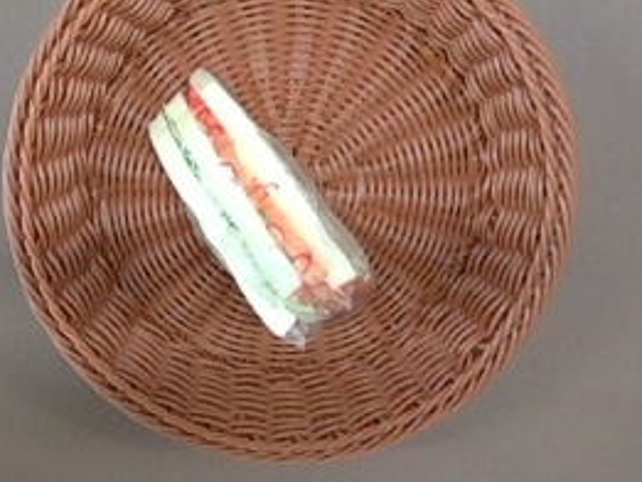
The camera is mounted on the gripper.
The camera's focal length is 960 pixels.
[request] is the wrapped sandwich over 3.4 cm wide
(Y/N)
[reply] Y
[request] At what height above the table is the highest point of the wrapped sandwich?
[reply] 12.9 cm
